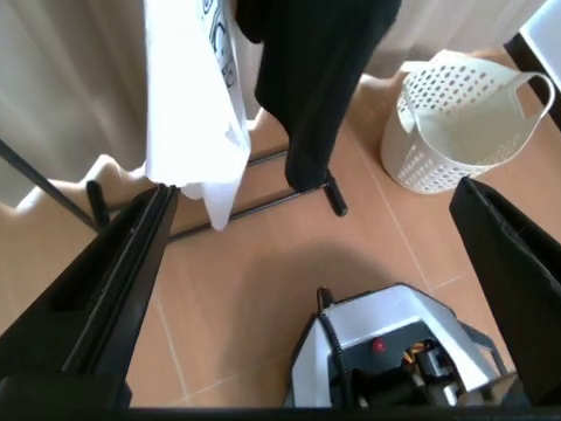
Input: Distance of point (x=510, y=33) from the lens?
Output: 5.1 feet
Input: How far off is point (x=200, y=358) from whoever took this picture?
Output: 3.8 feet
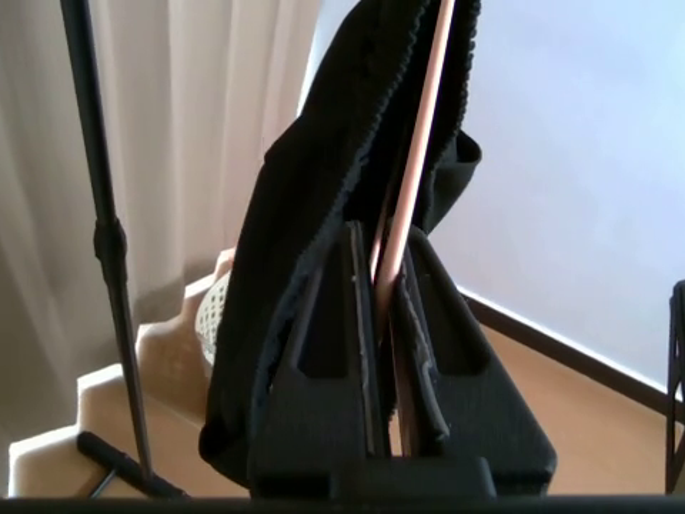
Input: Distance of point (x=264, y=136) from the lens?
Output: 4.4 feet
Input: How far off is point (x=274, y=50) from whoever took this picture?
Output: 3.8 feet
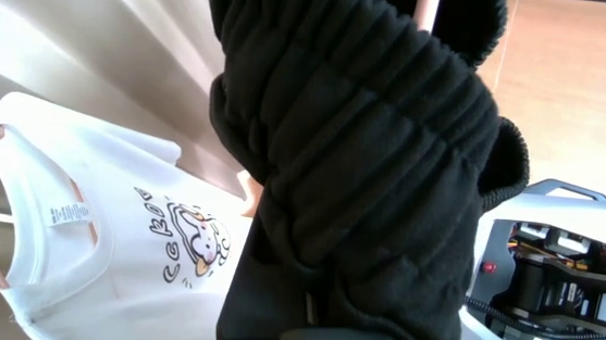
Input: Distance of point (x=577, y=288) from the lens?
Output: 2.9 feet
Input: How far off is point (x=193, y=225) from whoever took this picture?
Output: 2.0 feet
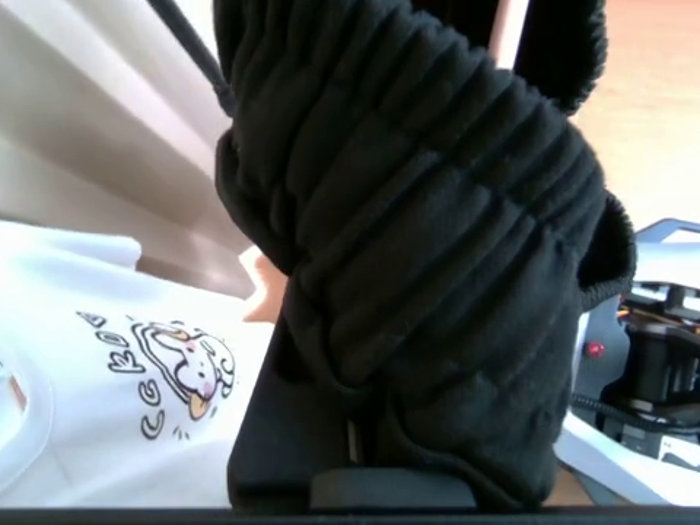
Input: Distance of point (x=607, y=397) from the lens?
Output: 3.3 feet
Input: How far off is point (x=215, y=420) from whoever took this picture?
Output: 1.9 feet
